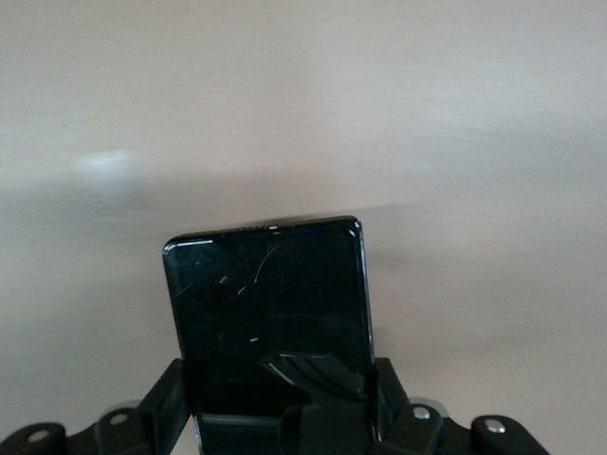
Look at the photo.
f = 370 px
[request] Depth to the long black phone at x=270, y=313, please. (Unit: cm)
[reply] 13.0 cm.
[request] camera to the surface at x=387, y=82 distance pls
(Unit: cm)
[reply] 15.4 cm.
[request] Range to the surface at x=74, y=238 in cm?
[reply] 16.0 cm.
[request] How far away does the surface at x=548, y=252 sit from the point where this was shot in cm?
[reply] 17.2 cm.
